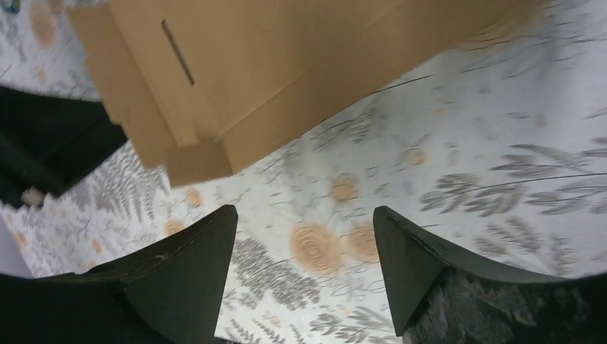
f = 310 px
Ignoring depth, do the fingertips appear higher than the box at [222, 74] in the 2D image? No
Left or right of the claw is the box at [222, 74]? left
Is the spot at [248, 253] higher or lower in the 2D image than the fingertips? Lower
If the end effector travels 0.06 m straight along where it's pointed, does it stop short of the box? Yes
